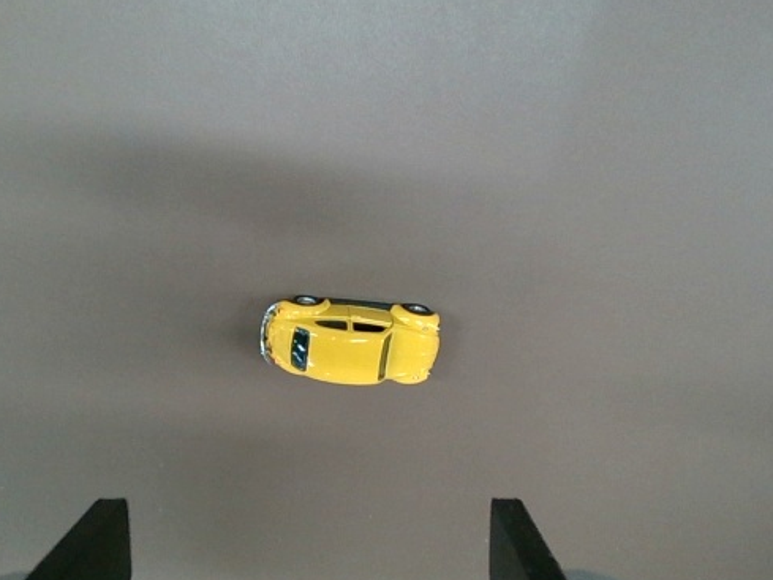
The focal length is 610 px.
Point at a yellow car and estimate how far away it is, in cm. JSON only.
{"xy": [343, 342], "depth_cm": 35.3}
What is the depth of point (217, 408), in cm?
39.8
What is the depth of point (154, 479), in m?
0.41
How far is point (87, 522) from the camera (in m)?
0.14
